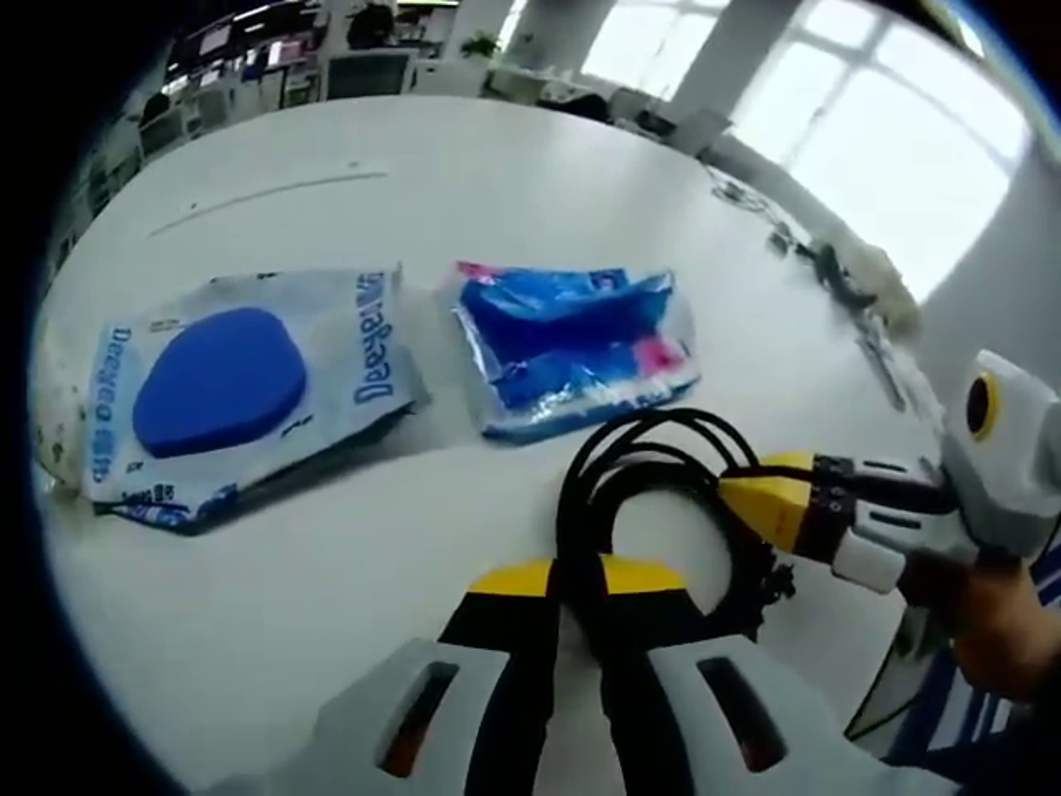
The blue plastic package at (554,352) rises 39 millimetres from the tabletop.
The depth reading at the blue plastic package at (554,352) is 174 millimetres.
